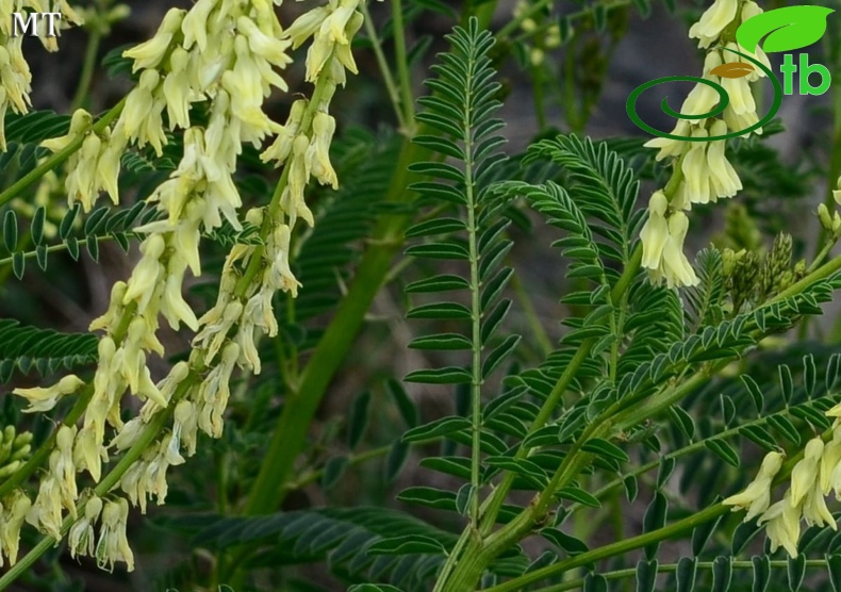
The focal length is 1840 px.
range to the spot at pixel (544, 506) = 14.6in
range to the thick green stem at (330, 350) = 20.6in
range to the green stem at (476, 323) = 15.7in
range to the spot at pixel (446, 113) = 16.0in
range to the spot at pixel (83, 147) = 13.7in
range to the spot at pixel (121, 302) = 13.0in
